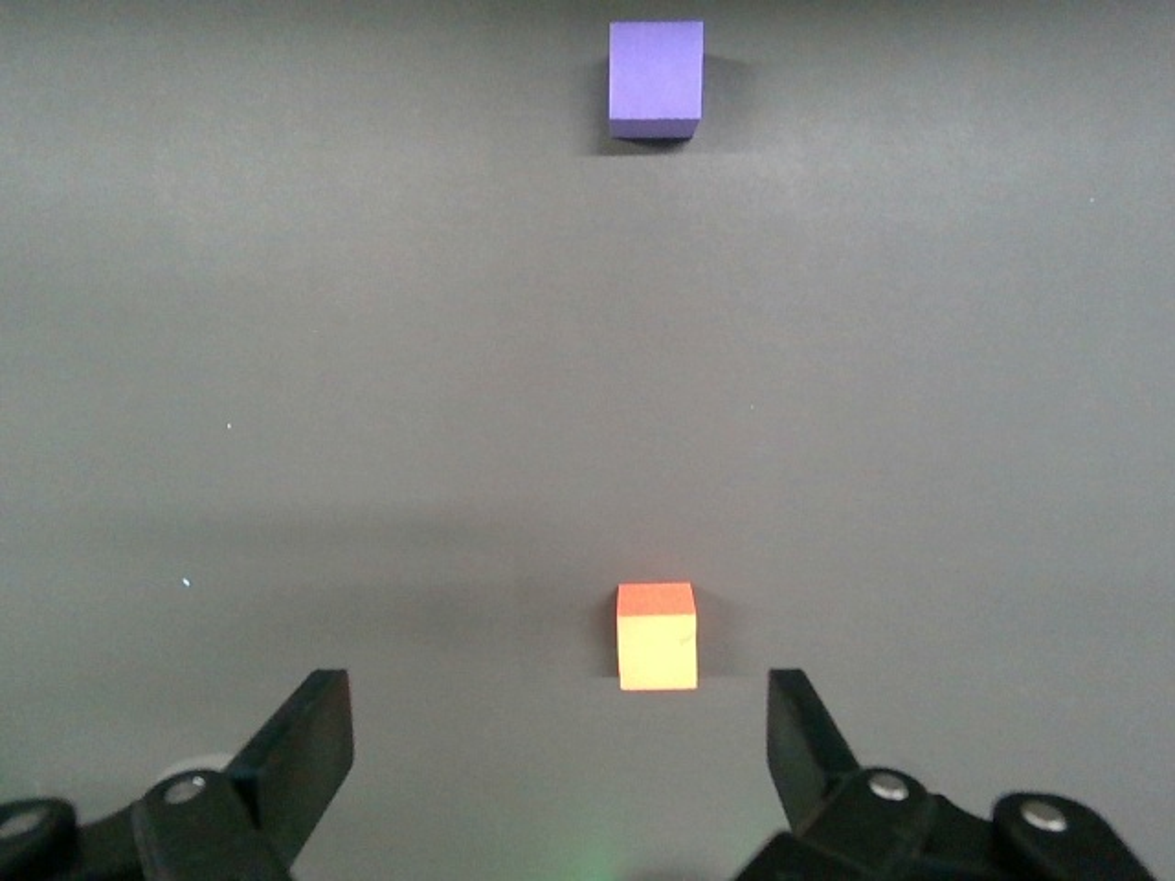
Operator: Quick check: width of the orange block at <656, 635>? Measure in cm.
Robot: About 6.1 cm.
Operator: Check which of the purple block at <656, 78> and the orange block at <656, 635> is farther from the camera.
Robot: My answer is the orange block.
